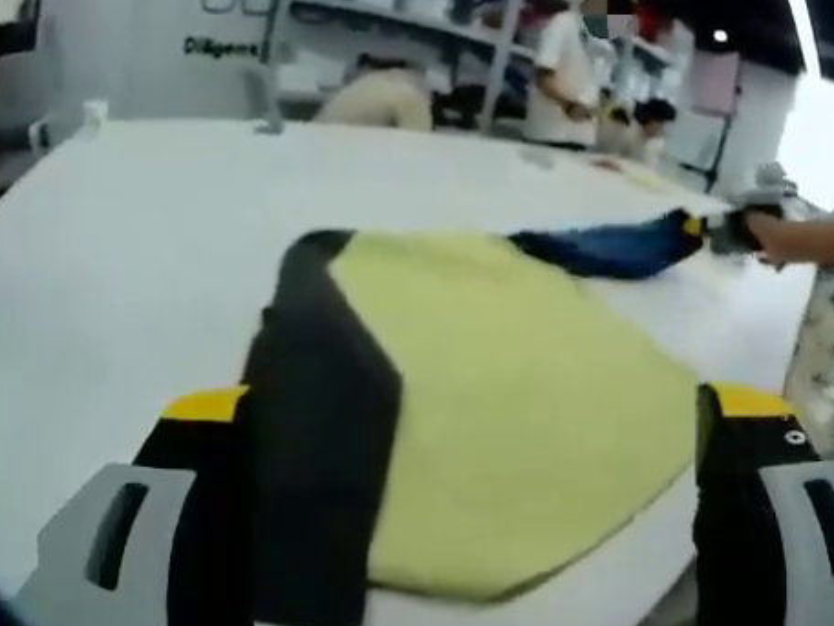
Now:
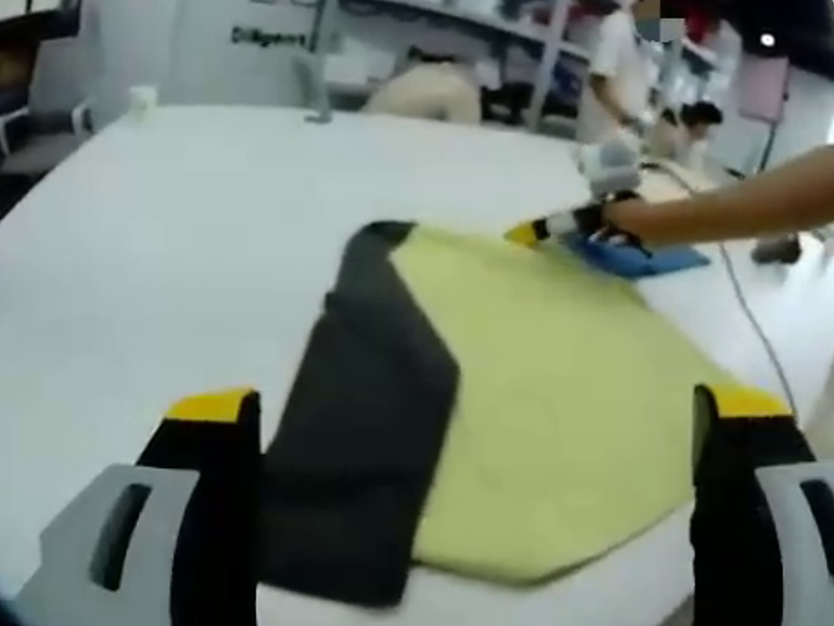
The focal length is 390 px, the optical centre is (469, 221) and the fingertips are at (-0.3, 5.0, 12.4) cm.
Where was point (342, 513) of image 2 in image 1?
[294, 533]
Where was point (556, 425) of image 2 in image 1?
[508, 432]
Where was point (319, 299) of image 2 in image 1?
[258, 313]
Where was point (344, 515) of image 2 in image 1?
[296, 535]
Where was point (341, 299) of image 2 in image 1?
[278, 312]
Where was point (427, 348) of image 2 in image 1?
[367, 359]
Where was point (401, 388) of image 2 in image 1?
[343, 401]
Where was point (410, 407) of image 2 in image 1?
[354, 420]
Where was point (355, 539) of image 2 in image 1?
[308, 560]
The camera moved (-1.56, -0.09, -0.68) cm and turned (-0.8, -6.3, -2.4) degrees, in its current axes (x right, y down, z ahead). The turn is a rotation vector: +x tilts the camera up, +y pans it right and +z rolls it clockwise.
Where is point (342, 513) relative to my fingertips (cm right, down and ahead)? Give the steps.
Match in image 1: (294, 533)
Lens distortion: too large to triangulate
Depth by eye: about 15.9 cm
Right of the camera: about -6.9 cm
Down from the camera: about 15.9 cm
Offset = (right, down, depth) - fingertips = (-6.9, 15.9, 15.9) - (-0.3, 5.0, 12.4) = (-6.6, 10.9, 3.5) cm
Between the fingers? no
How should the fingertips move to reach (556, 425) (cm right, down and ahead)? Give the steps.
Match in image 1: (508, 432)
Lens distortion: too large to triangulate
Depth by eye: about 25.5 cm
Right of the camera: about 6.5 cm
Down from the camera: about 15.1 cm
Offset = (right, down, depth) - fingertips = (6.5, 15.1, 25.5) - (-0.3, 5.0, 12.4) = (6.8, 10.1, 13.1) cm
Between the fingers? no
